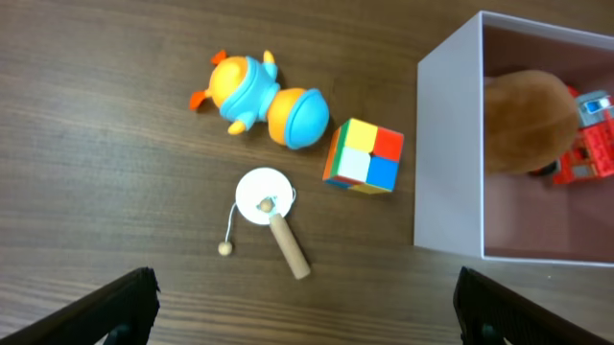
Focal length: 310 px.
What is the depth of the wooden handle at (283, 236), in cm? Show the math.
Real size ~ 5.9 cm
Opposite edges: (273, 215), (304, 276)
Size in the image = sqrt((304 - 273)**2 + (276 - 215)**2) = 68 px
Depth = focal length * real size / size in the image = 310 * 5.9 / 68 = 26.9 cm
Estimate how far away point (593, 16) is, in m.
0.389
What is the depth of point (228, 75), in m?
0.247
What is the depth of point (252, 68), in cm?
25.0
